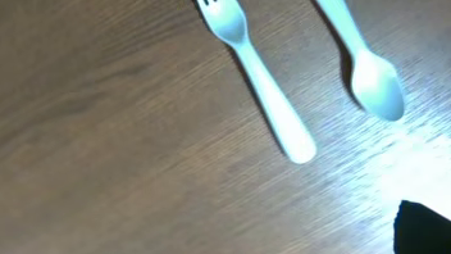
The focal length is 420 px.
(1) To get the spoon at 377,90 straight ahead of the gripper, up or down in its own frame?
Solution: Down
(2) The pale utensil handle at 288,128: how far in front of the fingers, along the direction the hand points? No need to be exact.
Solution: 19 cm
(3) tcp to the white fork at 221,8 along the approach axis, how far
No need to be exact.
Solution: 21 cm
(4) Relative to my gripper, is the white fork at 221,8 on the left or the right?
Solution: Right
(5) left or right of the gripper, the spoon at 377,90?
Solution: Right
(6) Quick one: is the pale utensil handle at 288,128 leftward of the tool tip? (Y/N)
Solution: N
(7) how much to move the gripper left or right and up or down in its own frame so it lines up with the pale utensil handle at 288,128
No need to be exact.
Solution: Right 8 cm and down 9 cm
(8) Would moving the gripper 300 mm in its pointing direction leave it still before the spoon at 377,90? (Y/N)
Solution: N
